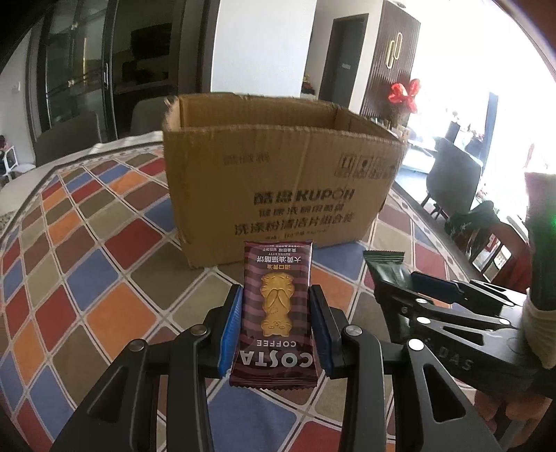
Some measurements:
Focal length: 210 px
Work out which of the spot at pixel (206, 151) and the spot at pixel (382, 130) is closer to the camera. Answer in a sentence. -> The nearer to the camera, of the spot at pixel (206, 151) and the spot at pixel (382, 130), is the spot at pixel (206, 151).
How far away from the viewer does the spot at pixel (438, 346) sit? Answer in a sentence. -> From the viewpoint of this photo, the spot at pixel (438, 346) is 70 millimetres away.
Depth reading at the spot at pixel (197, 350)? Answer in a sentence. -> The spot at pixel (197, 350) appears at a camera distance of 68 millimetres.
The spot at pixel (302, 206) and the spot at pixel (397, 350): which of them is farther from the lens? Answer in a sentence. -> In terms of distance to the camera, between the spot at pixel (302, 206) and the spot at pixel (397, 350) the larger belongs to the spot at pixel (302, 206).
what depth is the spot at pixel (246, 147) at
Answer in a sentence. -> The z-distance from the camera to the spot at pixel (246, 147) is 136 millimetres.
